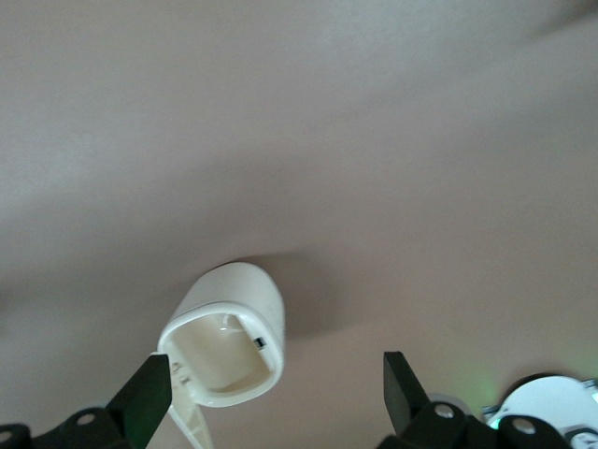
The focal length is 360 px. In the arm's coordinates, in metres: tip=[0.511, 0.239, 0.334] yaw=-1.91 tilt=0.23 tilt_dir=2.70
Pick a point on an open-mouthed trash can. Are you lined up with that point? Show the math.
Open-mouthed trash can: at (244, 303)
Spot straight below the gripper: (301, 176)
Offset right in the image ≈ -0.063 m
Offset up in the image ≈ -0.112 m
Image right, in the arm's axes = (cos(yaw), sin(yaw)) = (cos(-1.91), sin(-1.91)) = (-0.333, -0.943)
Image up, in the arm's axes = (-sin(yaw), cos(yaw)) = (0.943, -0.333)
Move = offset right × image right + offset up × image up = -0.063 × (-0.333, -0.943) + (-0.112) × (0.943, -0.333) = (-0.085, 0.097) m
Goal = tip + move = (0.511, 0.239) + (-0.085, 0.097) = (0.426, 0.336) m
Length of the move = √((-0.085)² + 0.097²) = 0.129 m
Lined up (within 0.02 m)? 0.129 ≥ 0.02, so no
